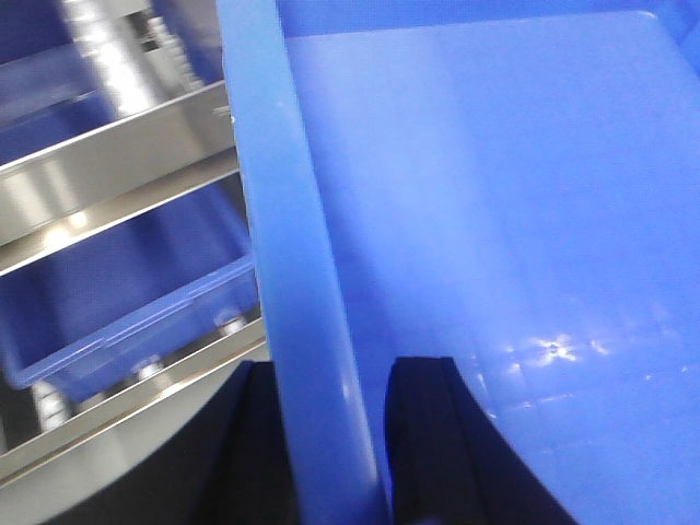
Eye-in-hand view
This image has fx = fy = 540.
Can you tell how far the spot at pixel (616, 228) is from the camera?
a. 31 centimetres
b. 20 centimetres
a.
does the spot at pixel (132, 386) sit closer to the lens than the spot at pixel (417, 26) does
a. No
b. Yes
a.
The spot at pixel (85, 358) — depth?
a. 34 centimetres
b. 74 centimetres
b.
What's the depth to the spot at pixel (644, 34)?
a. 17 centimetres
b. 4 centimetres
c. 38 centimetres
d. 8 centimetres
c.
